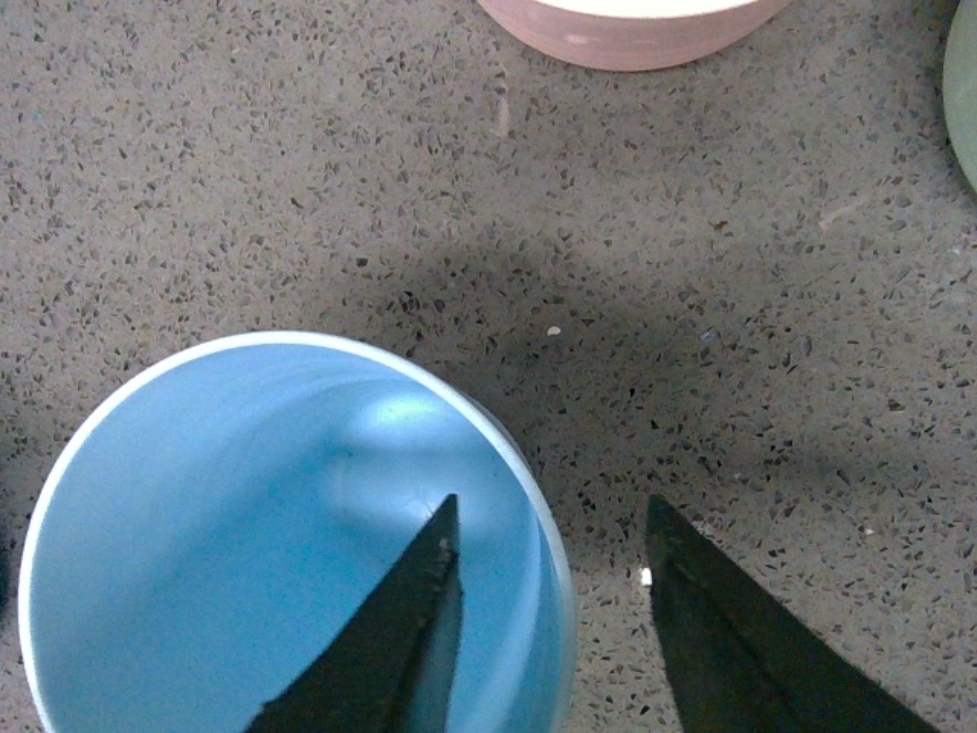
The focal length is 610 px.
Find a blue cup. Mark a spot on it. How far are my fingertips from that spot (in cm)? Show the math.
Where the fingertips would meet: pixel (537, 510), depth ≈ 10.0 cm
Blue cup: pixel (238, 495), depth ≈ 12.5 cm
Ahead = object depth - fingertip depth = 12.5 - 10.0 = 2.5 cm
Right of the fingertips ≈ -6.0 cm
Down from the fingertips ≈ 0.3 cm
Straight-line distance = sqrt(ahead^2 + right^2 + down^2) = sqrt(2.5^2 + (-6.0)^2 + 0.3^2) = 6.5 cm
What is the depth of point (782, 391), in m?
0.148
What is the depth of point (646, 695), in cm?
15.2
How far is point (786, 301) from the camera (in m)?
0.148
